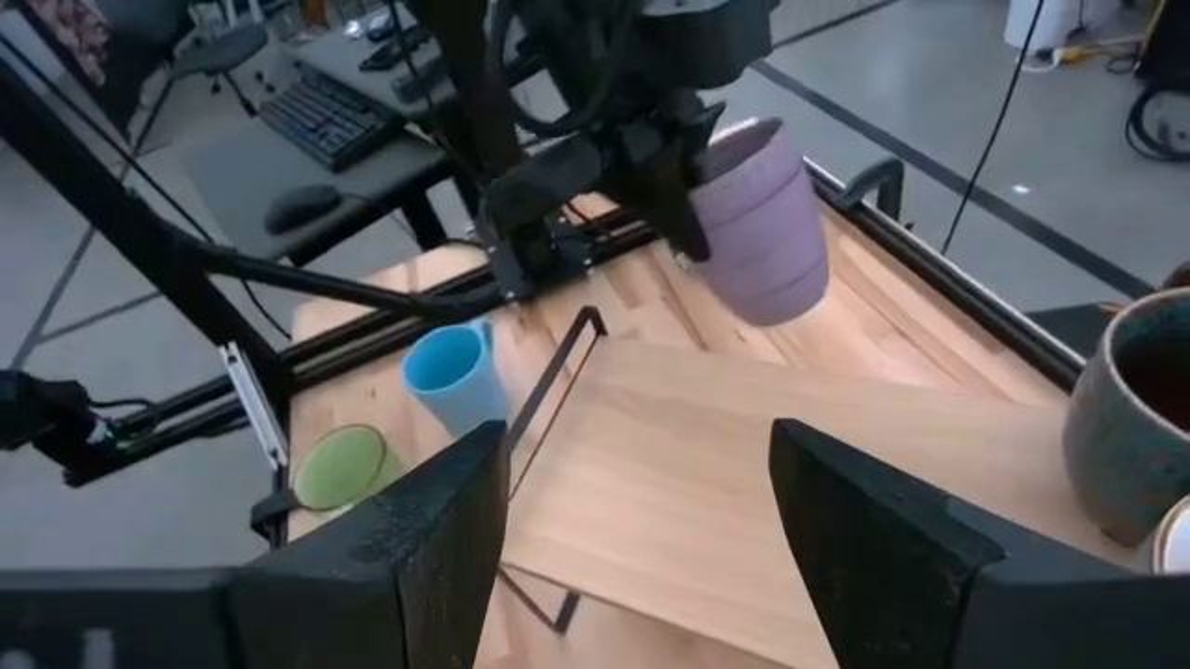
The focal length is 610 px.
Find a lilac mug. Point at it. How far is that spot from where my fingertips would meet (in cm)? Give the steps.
Where the fingertips would meet: pixel (647, 441), depth ≈ 10.9 cm
Lilac mug: pixel (755, 222), depth ≈ 32.8 cm
Forward = object depth - fingertip depth = 32.8 - 10.9 = 21.9 cm
Right of the fingertips ≈ 8.0 cm
Down from the fingertips ≈ -8.2 cm
Distance = √(forward² + right² + down²) = √(21.9² + 8.0² + (-8.2)²) = 24.7 cm
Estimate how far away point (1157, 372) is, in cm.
29.3
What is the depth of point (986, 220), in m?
1.872
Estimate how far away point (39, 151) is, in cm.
51.4
